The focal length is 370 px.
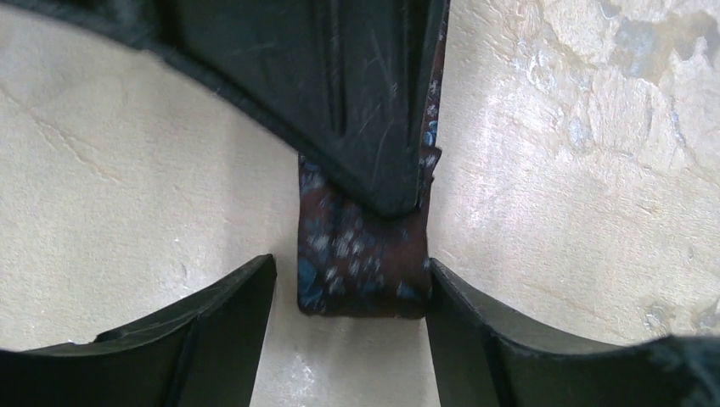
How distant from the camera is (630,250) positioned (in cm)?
16.2

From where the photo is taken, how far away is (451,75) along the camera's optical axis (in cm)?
15.5

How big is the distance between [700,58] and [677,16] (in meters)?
0.02

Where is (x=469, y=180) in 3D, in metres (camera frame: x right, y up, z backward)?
(0.045, 0.011, -0.158)

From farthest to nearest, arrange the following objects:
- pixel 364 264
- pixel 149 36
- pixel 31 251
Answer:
1. pixel 31 251
2. pixel 364 264
3. pixel 149 36

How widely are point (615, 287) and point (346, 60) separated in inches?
6.10

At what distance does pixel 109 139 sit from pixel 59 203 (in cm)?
3.4

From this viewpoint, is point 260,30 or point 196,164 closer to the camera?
point 260,30

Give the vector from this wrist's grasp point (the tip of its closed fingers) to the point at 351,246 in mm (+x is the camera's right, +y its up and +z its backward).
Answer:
(3, 11, 32)

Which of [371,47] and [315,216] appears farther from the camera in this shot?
[315,216]

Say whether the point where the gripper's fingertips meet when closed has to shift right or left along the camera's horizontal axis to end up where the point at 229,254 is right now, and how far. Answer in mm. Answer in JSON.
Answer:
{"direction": "left", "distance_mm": 50}

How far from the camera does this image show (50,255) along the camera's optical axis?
0.15 m

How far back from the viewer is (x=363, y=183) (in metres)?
0.11

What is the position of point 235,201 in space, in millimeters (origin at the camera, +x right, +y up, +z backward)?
(-54, 1, -154)

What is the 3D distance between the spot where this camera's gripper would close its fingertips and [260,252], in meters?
0.04

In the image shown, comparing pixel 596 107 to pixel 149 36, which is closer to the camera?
pixel 149 36

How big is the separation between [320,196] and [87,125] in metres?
0.11

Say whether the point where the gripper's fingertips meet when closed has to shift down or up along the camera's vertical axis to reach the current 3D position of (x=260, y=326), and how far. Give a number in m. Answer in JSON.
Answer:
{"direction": "down", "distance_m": 0.018}

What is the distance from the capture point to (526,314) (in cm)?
16.1

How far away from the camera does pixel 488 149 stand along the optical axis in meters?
0.16

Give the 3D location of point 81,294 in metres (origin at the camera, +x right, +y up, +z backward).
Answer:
(-0.119, -0.038, -0.152)

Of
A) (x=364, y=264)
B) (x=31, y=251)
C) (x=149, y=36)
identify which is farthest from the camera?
(x=31, y=251)

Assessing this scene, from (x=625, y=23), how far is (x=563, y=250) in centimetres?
10.2

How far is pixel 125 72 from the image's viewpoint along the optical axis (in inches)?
5.91

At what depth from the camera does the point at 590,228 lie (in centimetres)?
16.1

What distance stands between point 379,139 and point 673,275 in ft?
0.51

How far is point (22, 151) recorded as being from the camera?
0.15 metres
